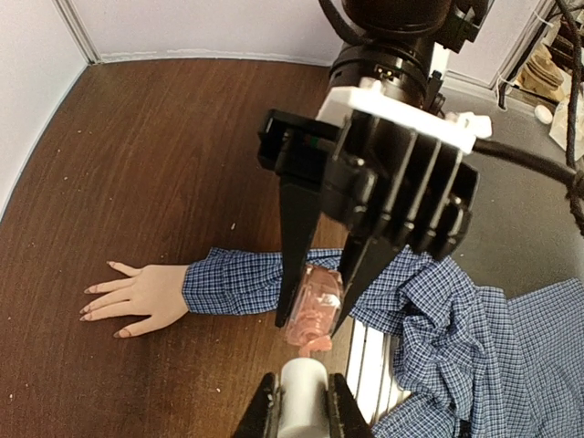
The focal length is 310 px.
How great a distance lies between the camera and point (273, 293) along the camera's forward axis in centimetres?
36.6

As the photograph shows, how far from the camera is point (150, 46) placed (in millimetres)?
606

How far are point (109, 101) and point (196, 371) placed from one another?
55.7cm

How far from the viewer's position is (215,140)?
0.48 m

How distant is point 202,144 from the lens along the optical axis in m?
0.48

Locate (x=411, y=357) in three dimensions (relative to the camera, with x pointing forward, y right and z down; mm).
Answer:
(311, 126, 146)

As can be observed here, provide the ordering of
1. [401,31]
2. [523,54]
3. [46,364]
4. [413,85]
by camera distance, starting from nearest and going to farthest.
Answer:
[401,31]
[413,85]
[46,364]
[523,54]

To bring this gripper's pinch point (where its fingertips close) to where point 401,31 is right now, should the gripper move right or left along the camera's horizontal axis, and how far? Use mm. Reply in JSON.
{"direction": "right", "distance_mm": 47}

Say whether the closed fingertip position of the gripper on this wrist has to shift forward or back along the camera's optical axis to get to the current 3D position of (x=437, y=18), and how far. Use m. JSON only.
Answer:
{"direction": "forward", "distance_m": 0.019}

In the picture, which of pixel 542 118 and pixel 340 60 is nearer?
pixel 340 60

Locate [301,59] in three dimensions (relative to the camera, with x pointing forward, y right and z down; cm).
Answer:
(56.8, 0.3, -34.7)

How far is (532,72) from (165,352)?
3.001 ft

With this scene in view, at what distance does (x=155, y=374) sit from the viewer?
1.143 feet

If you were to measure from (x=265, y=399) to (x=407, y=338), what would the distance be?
29.4 centimetres

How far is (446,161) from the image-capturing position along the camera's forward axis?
0.201 ft

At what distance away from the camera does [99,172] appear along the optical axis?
0.46m

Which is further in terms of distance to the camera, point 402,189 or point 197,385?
point 197,385

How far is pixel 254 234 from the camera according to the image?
42.3 centimetres

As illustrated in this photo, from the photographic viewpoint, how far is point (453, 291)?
33.4 cm

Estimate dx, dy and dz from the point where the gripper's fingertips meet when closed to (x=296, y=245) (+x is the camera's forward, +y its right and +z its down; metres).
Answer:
(0.049, -0.003, -0.045)

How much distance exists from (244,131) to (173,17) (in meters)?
0.36

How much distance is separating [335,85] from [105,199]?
0.45 m

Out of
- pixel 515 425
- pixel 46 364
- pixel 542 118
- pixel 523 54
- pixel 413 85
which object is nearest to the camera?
pixel 413 85

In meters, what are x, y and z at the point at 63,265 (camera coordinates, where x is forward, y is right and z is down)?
(0.398, -0.387, 0.061)

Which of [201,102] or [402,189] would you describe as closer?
[402,189]

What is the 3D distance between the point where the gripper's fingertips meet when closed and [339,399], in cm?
2.2

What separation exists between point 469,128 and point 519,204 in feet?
1.67
